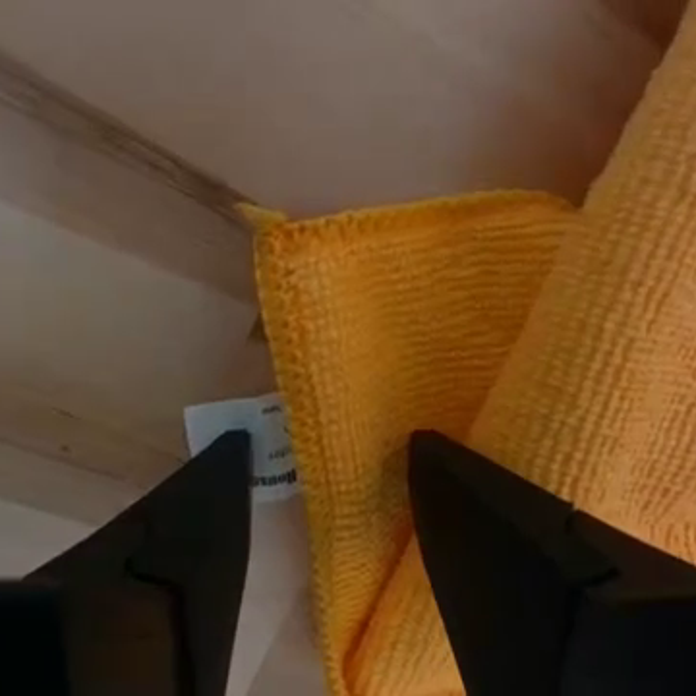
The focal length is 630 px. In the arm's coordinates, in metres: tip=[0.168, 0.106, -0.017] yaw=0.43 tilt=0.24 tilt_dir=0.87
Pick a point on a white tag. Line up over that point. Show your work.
White tag: at (271, 441)
Spot straight below the gripper: (338, 462)
Gap right in the picture ~ -0.013 m
Gap up in the picture ~ 0.006 m
Picture right, in the arm's axes = (cos(yaw), sin(yaw)) = (cos(0.43), sin(0.43)) = (0.909, 0.417)
Picture up, in the arm's axes = (-sin(yaw), cos(yaw)) = (-0.417, 0.909)
Move = gap right * picture right + gap up * picture up = -0.013 * (0.909, 0.417) + 0.006 * (-0.417, 0.909) = (-0.014, 0.000) m
Goal = tip + move = (0.168, 0.106) + (-0.014, 0.000) = (0.154, 0.106) m
Length of the move = sqrt((-0.014)**2 + 0.000**2) = 0.014 m
Lined up before moving (within 0.02 m)? 0.014 < 0.02, so yes
